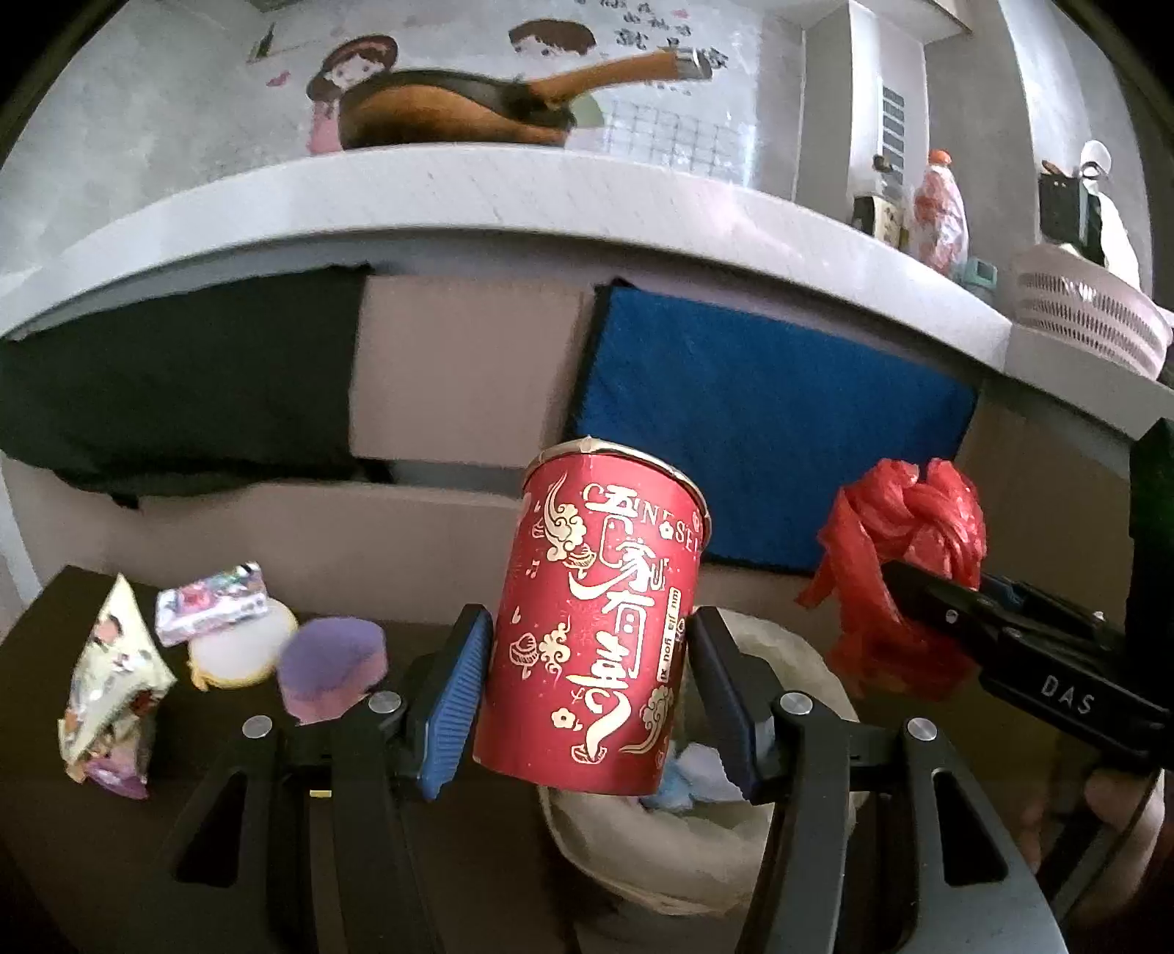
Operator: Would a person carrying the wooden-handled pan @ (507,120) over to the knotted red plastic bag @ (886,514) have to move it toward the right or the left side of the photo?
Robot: right
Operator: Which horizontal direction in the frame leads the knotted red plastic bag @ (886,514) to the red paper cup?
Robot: left
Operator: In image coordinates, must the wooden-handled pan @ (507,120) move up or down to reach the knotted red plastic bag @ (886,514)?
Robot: down
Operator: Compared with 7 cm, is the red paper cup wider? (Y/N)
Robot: N
